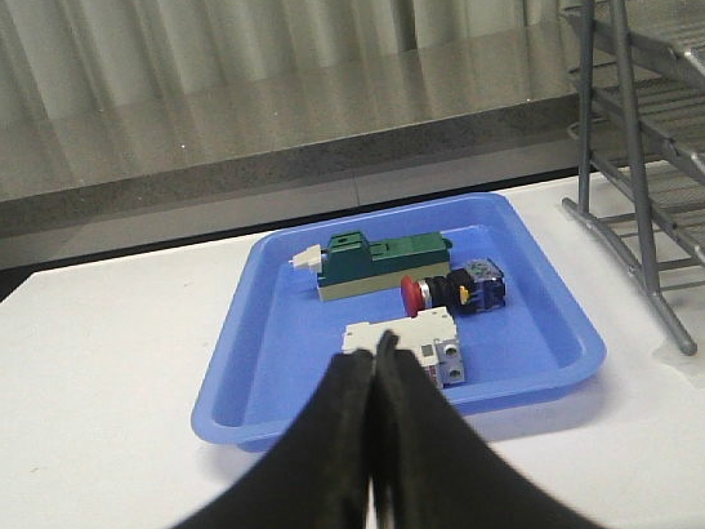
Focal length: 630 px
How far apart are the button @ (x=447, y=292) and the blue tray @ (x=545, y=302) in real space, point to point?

7.4 cm.

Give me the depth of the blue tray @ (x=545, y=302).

45.1 cm.

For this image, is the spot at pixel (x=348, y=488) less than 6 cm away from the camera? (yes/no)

No.

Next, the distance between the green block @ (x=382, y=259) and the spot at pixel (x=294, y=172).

22.4 cm.

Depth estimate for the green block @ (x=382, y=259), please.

54.9 cm.

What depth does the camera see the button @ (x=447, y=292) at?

48.6 cm.

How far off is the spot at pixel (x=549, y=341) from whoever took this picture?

43.2 cm.

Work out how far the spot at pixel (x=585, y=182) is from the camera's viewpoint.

57.1 cm.

